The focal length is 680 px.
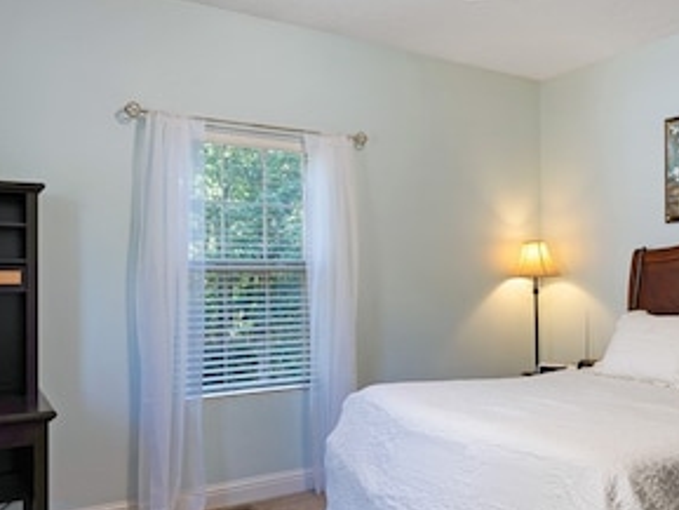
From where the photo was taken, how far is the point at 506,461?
6.24 feet

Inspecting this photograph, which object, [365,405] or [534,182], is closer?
[365,405]

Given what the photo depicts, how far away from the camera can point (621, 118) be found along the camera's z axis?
4.16 metres

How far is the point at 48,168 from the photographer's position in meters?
3.28

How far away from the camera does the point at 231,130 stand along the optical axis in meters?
3.67

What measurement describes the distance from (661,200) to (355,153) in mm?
1822

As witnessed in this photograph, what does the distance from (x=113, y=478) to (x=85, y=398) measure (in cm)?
42

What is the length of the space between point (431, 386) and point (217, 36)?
2.14 metres

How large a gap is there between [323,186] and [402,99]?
0.83m

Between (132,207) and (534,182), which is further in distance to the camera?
(534,182)

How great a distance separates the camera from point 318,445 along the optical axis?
12.3ft

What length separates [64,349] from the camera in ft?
10.7

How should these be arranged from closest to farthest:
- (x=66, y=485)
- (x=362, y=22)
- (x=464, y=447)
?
(x=464, y=447)
(x=66, y=485)
(x=362, y=22)

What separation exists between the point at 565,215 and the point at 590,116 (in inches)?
25.9

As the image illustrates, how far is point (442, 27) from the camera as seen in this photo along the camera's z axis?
152 inches

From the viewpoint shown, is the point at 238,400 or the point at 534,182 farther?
the point at 534,182

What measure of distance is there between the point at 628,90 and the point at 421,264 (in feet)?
5.45

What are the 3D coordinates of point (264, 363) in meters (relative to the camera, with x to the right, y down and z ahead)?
(-0.40, 0.60, 3.75)

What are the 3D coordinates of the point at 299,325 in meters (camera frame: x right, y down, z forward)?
(-0.21, 0.40, 3.85)

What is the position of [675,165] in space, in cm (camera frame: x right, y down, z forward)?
(194, -51, 380)

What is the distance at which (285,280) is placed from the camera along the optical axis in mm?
3828

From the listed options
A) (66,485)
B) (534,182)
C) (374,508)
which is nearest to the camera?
(374,508)

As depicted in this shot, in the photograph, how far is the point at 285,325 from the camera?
3820mm
